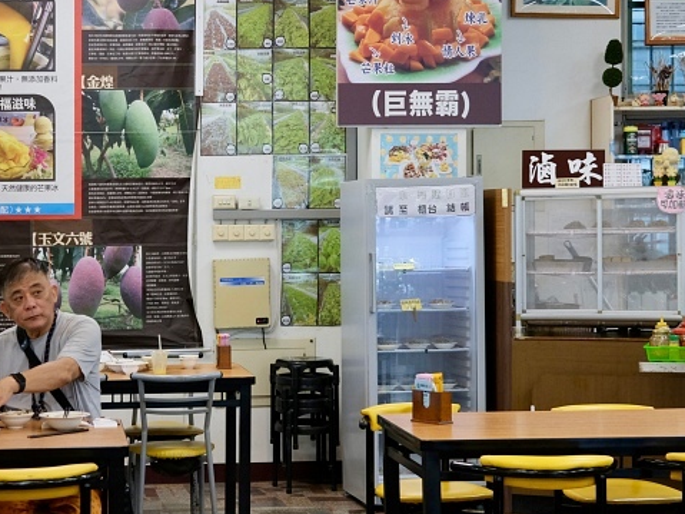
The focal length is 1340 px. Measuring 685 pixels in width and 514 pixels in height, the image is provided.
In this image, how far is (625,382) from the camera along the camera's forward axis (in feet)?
23.7

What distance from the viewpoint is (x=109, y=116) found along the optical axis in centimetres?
836

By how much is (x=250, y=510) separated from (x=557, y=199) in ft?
8.20

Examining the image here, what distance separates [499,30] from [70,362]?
13.7 feet

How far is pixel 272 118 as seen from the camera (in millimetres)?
8605

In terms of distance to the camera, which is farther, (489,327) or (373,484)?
(489,327)

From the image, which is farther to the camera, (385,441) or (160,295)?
(160,295)

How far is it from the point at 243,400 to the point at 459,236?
189 centimetres

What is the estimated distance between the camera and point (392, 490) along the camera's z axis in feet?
17.2

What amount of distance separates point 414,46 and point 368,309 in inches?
65.4

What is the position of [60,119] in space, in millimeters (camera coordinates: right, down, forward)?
(-1764, -860, 8286)

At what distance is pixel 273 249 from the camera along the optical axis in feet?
28.4

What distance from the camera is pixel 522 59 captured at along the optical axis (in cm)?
893

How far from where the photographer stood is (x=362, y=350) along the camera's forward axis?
26.0ft

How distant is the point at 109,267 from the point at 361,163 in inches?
68.1

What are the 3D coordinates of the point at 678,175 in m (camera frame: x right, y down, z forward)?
(1.99, -0.48, 8.14)

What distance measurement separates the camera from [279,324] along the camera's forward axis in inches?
342

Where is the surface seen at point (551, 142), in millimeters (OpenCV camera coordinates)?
(1374, -756, 8976)

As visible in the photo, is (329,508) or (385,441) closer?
(385,441)

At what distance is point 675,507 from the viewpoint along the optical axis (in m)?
5.20

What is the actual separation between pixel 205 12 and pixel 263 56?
47cm
